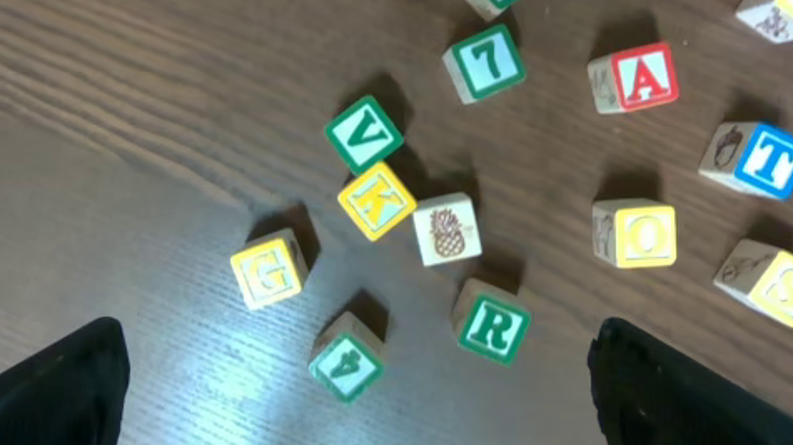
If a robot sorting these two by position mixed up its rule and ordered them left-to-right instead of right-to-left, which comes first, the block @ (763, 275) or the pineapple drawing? the pineapple drawing
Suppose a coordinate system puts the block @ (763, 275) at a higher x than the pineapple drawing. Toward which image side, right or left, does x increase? right
